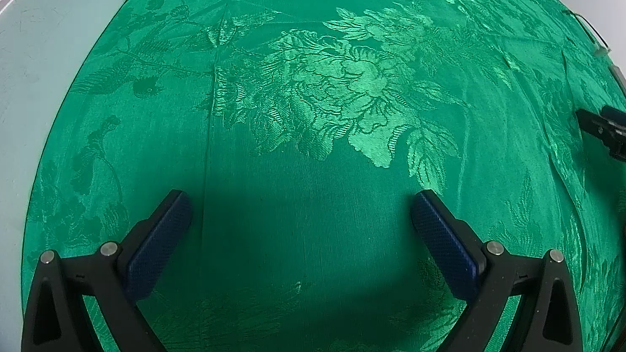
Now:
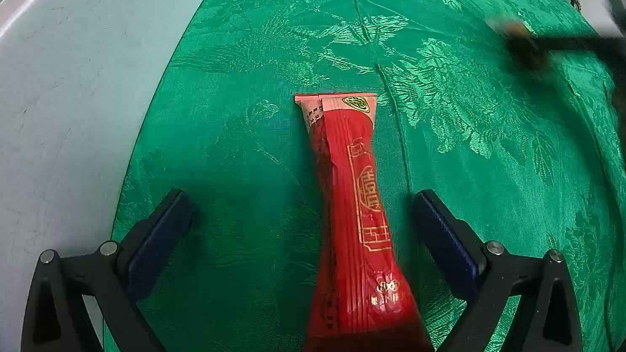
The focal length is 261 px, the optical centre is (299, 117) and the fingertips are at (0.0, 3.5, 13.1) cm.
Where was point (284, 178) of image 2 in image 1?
[112, 181]
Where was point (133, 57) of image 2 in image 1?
[33, 90]
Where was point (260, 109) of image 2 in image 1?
[110, 123]
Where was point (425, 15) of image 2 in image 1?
[303, 5]
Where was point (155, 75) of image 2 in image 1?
[56, 101]
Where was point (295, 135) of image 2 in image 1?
[127, 144]
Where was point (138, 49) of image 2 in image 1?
[37, 83]
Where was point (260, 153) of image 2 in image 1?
[102, 160]
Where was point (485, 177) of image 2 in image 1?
[311, 183]
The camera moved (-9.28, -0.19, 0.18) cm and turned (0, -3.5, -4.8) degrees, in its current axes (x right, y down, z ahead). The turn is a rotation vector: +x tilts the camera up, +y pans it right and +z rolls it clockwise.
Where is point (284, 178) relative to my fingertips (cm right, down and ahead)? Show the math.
Match in image 1: (112, 181)
Lens distortion: too large to triangulate
Estimated depth ≈ 11.9 cm
Right of the camera = (x - centre x) · depth / focal length = (284 - 299) · 11.9 / 261 = -0.7 cm
Down from the camera = (y - centre y) · depth / focal length = (178 - 117) · 11.9 / 261 = 2.8 cm
From the fingertips = (right, down, depth) - fingertips = (-0.7, 2.8, 11.9) - (0.0, 3.5, 13.1) = (-0.7, -0.7, -1.2) cm
Between the fingers? yes
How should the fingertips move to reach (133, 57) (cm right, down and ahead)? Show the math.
Match in image 1: (33, 90)
Lens distortion: too large to triangulate
Estimated depth ≈ 12.3 cm
Right of the camera ≈ -9.5 cm
Down from the camera ≈ -3.4 cm
From the fingertips = (right, down, depth) - fingertips = (-9.5, -3.4, 12.3) - (0.0, 3.5, 13.1) = (-9.5, -6.9, -0.8) cm
Between the fingers? no
